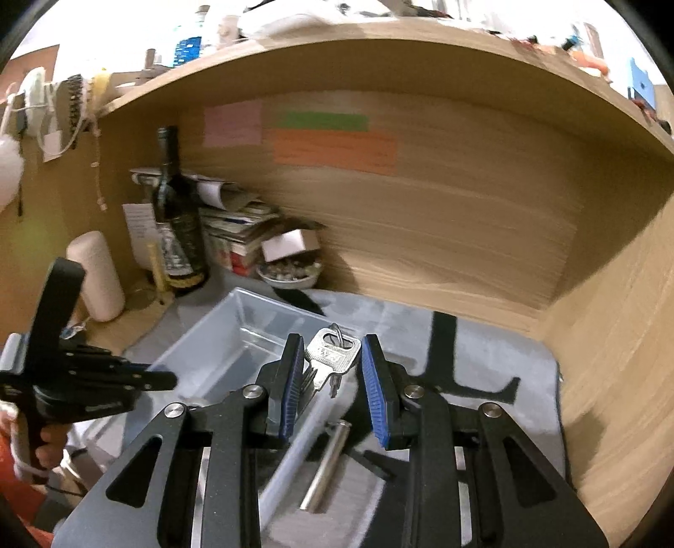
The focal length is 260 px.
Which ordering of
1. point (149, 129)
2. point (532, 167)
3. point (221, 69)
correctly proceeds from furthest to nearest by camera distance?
point (149, 129), point (532, 167), point (221, 69)

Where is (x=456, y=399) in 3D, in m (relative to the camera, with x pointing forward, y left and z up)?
(0.265, -0.153, -0.145)

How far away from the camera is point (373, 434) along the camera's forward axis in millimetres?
232

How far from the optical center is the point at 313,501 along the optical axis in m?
0.163

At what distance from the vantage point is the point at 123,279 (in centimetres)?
40.7

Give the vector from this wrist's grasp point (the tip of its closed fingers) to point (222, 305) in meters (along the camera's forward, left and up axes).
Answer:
(0.156, 0.127, 0.006)

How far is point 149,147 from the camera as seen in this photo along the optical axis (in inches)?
15.07

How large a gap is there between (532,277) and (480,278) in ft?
0.316

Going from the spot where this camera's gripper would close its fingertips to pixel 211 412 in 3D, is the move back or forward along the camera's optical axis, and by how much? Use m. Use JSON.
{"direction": "back", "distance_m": 0.058}

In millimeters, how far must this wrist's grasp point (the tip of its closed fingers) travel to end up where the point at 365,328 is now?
243

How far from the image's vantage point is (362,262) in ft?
1.475

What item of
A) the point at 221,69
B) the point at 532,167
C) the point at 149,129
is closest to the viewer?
the point at 221,69

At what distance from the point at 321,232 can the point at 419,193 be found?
0.598ft

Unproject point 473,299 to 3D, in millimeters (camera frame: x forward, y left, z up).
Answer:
(399, -246, -34)

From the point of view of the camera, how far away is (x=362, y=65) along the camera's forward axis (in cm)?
18.1

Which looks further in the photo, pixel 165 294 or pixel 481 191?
pixel 165 294

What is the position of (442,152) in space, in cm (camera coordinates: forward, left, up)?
(31.5, -16.1, 18.2)

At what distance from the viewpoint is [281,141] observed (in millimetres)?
394

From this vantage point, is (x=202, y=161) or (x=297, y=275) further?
(x=202, y=161)

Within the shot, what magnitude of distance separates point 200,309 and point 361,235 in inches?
11.38

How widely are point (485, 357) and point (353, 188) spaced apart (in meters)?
0.325

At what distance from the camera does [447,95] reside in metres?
0.249

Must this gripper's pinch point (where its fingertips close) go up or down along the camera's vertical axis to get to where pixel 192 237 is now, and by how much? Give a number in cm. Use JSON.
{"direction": "up", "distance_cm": 9.8}

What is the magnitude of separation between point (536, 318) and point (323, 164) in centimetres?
46.3

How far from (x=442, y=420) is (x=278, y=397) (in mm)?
52

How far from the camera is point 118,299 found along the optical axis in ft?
1.158

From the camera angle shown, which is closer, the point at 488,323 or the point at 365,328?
the point at 365,328
